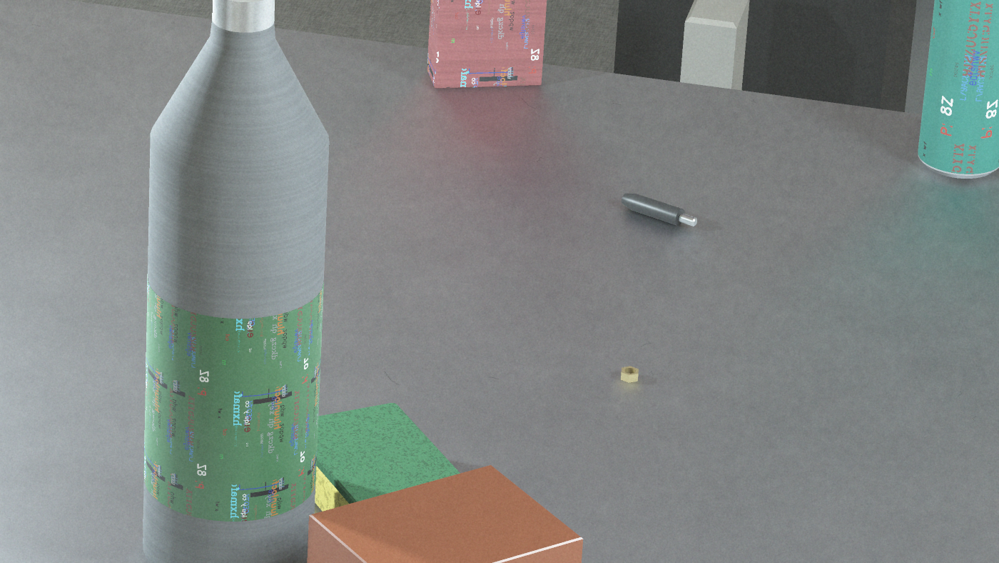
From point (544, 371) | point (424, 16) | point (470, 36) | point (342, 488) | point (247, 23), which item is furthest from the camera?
point (424, 16)

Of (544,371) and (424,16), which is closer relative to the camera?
(544,371)

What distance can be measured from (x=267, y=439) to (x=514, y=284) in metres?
0.386

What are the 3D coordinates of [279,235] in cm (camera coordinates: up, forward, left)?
(2.2, 201.8, 10.7)

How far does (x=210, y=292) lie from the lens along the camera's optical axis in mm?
2027

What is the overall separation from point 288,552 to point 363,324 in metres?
0.287

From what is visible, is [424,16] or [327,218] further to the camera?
[424,16]

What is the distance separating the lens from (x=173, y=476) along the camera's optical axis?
6.834 feet

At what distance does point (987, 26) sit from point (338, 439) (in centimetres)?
57.3

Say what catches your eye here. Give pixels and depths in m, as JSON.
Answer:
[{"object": "bottle", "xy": [234, 303], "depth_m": 2.029}, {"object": "nut", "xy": [629, 374], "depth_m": 2.322}]

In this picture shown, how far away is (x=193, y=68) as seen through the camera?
6.611 ft

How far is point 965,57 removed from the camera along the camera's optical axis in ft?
8.363

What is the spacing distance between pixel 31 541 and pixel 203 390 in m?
0.148

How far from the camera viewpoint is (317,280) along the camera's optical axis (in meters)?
2.055

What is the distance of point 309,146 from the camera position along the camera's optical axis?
6.614ft

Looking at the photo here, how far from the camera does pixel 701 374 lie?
2.338m

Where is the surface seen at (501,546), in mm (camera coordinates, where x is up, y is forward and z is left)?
(-129, 2018, -1)

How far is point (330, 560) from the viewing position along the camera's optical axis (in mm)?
2027
